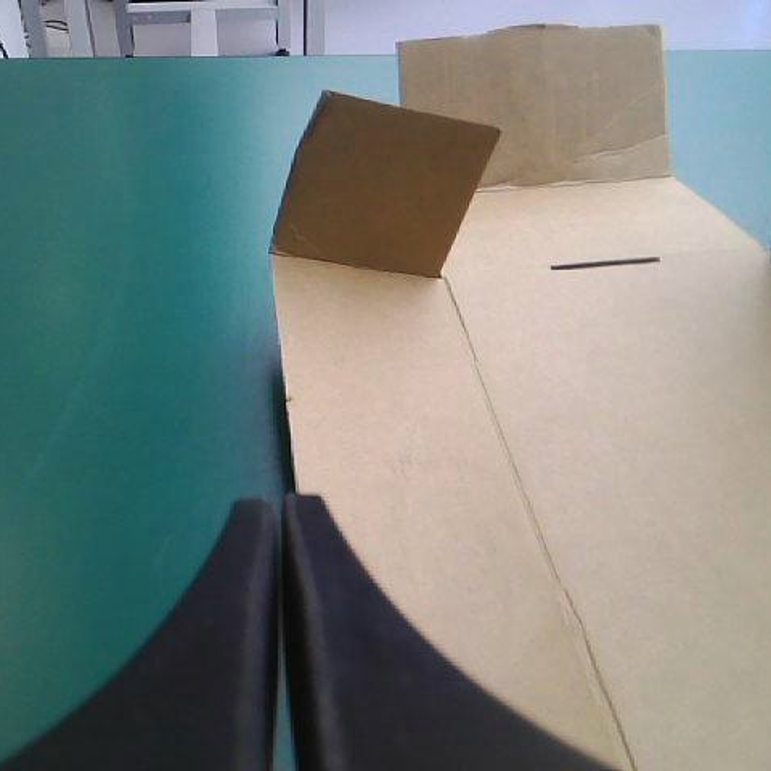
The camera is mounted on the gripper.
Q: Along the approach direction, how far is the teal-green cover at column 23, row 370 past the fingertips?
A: Approximately 0.269 m.
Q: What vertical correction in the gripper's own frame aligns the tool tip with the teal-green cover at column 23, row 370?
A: For the arm to point straight at the teal-green cover at column 23, row 370, its up/down shift in the gripper frame is 0.081 m down.
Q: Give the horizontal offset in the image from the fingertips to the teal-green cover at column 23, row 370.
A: For the teal-green cover at column 23, row 370: 0.123 m to the left.
